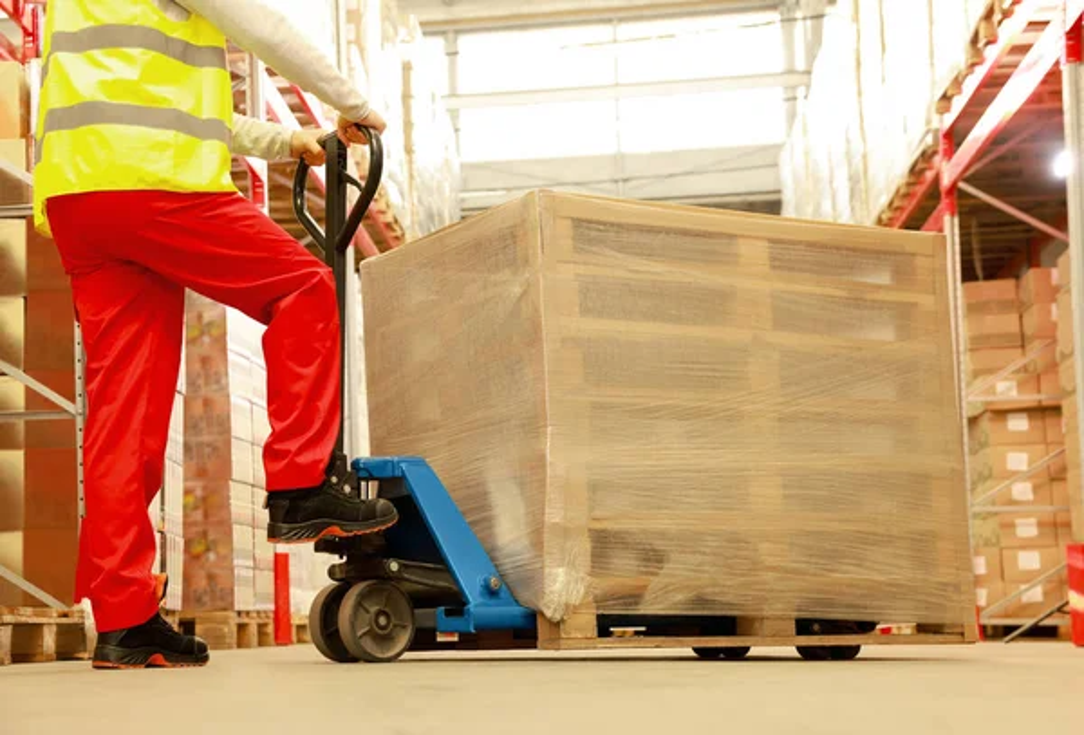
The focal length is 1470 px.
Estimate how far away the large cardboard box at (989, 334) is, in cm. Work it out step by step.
Endpoints: (965, 332), (1021, 329)
True size ~ 35.4 cm
Size in pixels = sqrt((1021 - 965)**2 + (332 - 329)**2) = 56 px
Distance from the camera = focal length * true size / size in pixels = 1470 * 35.4 / 56 = 929.2 cm
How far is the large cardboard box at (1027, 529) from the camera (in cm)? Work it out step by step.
Endpoints: (998, 530), (1056, 529)
True size ~ 35.4 cm
Size in pixels = sqrt((1056 - 998)**2 + (530 - 529)**2) = 58 px
Distance from the camera = focal length * true size / size in pixels = 1470 * 35.4 / 58 = 897.2 cm
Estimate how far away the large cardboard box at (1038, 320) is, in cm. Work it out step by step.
Endpoints: (1038, 302), (1038, 340)
True size ~ 23.6 cm
Size in pixels = 340 - 302 = 38 px
Distance from the camera = focal length * true size / size in pixels = 1470 * 23.6 / 38 = 912.9 cm
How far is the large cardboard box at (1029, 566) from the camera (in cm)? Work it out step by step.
Endpoints: (1001, 565), (1063, 562)
True size ~ 37.4 cm
Size in pixels = sqrt((1063 - 1001)**2 + (565 - 562)**2) = 62 px
Distance from the camera = focal length * true size / size in pixels = 1470 * 37.4 / 62 = 886.7 cm
